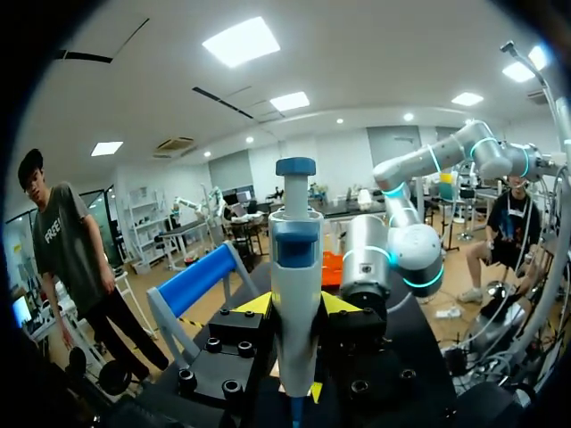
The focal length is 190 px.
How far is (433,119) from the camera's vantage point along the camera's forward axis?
3594mm

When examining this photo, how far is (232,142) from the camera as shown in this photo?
4.441m

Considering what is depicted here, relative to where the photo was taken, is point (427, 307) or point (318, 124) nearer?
point (427, 307)

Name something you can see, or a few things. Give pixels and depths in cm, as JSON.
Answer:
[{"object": "pipette", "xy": [296, 267], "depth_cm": 8.4}]

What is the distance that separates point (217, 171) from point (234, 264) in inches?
247.48

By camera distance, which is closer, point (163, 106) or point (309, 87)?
point (163, 106)

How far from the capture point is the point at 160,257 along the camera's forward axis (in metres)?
3.708

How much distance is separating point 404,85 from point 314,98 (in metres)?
1.648

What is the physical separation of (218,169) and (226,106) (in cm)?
376.9

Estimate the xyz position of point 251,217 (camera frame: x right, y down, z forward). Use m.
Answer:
(-0.616, -0.082, 2.627)

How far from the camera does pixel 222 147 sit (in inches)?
186.15

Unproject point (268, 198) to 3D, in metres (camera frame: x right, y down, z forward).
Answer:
(-0.688, -0.632, 4.821)

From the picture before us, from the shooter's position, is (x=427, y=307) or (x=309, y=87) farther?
(x=309, y=87)

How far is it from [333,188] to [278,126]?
2.345 metres

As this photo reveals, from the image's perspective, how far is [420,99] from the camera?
2.614 metres

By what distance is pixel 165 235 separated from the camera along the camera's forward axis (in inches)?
110.44

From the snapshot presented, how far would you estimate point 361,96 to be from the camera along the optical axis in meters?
2.812

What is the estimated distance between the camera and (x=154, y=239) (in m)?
2.921
